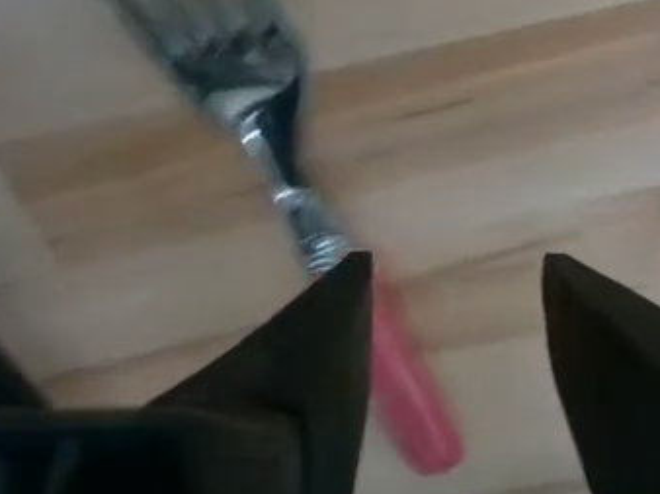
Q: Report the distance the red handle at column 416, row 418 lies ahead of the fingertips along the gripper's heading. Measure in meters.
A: 0.049
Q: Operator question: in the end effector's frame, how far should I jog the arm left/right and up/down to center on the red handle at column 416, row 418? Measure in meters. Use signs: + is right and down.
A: (-0.006, 0.074)
